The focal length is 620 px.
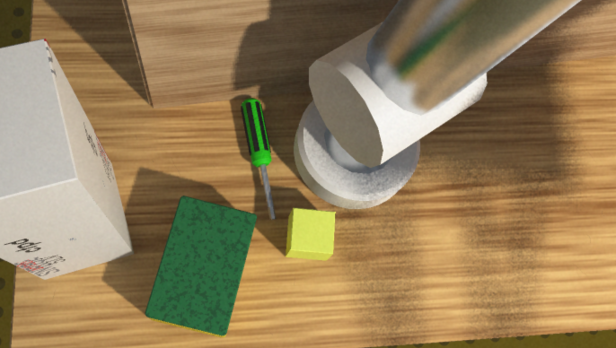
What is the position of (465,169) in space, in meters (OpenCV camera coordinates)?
(0.136, -0.004, 0.538)

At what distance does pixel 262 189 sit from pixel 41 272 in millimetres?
177

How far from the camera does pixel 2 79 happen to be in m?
0.293

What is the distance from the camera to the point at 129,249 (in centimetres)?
45.9

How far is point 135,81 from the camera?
52.0 centimetres

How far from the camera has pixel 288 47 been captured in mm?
454

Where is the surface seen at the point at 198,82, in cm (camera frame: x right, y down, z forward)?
(-8.5, -7.2, 48.2)

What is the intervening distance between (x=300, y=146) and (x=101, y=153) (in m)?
0.151

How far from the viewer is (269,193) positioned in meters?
0.496

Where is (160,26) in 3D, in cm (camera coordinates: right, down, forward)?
(-9.5, -9.5, 39.5)

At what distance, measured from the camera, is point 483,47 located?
27.1cm

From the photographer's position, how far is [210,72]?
47.0 cm

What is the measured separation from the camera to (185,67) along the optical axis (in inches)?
17.92

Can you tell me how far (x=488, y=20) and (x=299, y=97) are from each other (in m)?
0.297

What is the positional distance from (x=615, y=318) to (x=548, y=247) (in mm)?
76

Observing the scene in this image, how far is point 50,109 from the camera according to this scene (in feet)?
0.957
